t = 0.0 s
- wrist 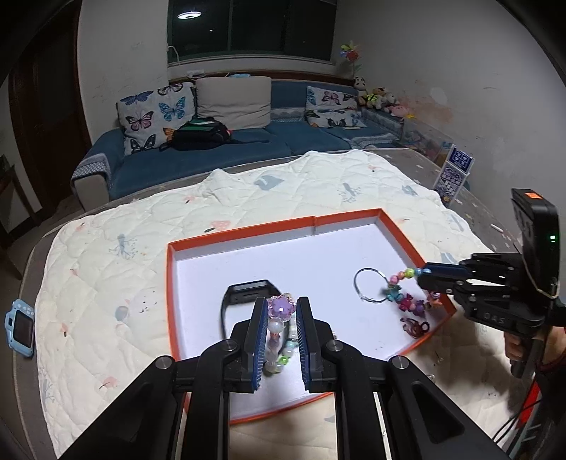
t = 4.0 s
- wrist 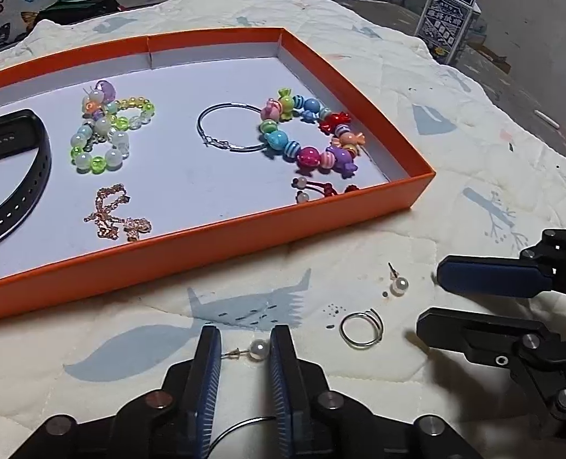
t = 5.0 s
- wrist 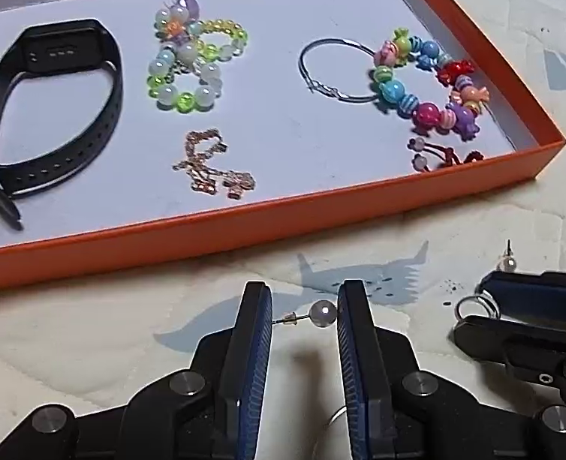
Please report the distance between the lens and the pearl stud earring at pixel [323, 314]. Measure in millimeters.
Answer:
148
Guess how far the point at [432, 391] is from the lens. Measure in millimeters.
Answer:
80
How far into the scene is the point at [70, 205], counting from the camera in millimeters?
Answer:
169
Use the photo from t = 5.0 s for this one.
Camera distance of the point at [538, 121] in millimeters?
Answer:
201
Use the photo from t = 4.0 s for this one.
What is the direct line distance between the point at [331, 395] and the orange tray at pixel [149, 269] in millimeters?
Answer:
80
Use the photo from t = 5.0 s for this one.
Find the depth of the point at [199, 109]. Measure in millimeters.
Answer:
201
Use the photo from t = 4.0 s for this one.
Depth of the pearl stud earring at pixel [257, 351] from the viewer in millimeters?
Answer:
122
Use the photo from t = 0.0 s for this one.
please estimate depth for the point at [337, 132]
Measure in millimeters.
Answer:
1599
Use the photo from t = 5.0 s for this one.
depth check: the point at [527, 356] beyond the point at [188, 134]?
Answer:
no
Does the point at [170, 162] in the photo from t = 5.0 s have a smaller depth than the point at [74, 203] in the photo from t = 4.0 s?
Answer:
no
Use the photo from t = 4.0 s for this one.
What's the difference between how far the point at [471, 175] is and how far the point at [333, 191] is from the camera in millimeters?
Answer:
40
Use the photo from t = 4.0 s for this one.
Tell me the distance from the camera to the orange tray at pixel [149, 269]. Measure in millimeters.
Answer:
119
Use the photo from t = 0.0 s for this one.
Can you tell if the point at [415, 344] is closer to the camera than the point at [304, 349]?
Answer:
no
